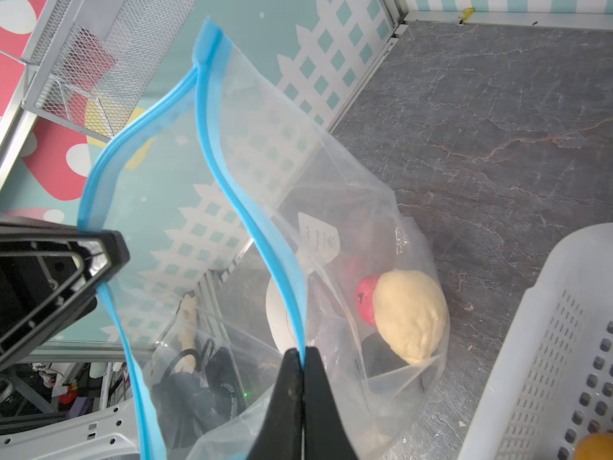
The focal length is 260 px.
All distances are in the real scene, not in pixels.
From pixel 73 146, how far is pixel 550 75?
70.6cm

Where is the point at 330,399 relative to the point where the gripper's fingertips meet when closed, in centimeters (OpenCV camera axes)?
(0.9, -0.3, -2.3)

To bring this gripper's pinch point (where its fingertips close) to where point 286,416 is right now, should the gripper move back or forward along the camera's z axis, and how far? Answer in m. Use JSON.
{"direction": "back", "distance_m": 0.029}

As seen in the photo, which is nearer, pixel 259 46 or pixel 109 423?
pixel 109 423

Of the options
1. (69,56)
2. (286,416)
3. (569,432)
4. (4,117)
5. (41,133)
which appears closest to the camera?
(286,416)

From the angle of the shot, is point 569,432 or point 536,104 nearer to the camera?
point 569,432

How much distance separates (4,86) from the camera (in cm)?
34.6

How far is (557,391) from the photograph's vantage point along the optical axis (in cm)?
23.5

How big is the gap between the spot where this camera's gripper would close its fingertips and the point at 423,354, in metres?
0.209

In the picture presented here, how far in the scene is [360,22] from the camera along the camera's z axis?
0.538 m

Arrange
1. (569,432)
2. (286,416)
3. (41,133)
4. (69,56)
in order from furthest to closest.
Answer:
(41,133) → (69,56) → (569,432) → (286,416)

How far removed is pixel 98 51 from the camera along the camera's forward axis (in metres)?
0.277

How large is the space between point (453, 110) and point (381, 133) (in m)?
0.114

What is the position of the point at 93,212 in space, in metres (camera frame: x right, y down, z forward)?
(-0.102, -0.008, 0.122)

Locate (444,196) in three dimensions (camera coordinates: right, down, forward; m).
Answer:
(0.193, -0.045, 0.361)

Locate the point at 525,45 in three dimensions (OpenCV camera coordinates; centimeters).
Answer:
(30.3, -24.0, 35.2)

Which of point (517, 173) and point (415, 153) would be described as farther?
point (415, 153)

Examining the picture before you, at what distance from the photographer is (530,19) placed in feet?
1.230

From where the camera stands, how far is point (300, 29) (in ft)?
1.607

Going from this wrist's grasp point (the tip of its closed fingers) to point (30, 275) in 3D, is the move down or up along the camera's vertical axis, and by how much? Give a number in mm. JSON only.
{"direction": "up", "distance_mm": 25}

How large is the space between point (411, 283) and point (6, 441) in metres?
0.524

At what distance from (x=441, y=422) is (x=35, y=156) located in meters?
0.668

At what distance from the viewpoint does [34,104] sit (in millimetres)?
265

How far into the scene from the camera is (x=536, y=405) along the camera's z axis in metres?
0.216

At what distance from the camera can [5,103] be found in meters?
0.354

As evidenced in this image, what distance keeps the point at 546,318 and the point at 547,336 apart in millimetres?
17

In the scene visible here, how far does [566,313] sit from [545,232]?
109mm
